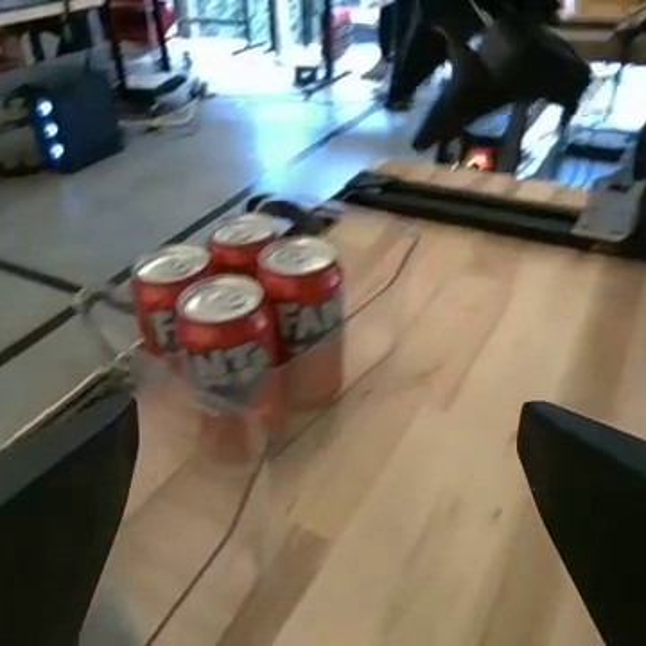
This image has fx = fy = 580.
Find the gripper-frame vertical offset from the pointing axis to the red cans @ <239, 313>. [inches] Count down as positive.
2.4
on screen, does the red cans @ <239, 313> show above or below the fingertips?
above
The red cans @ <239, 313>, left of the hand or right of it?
left
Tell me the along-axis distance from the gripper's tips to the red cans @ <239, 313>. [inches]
10.0
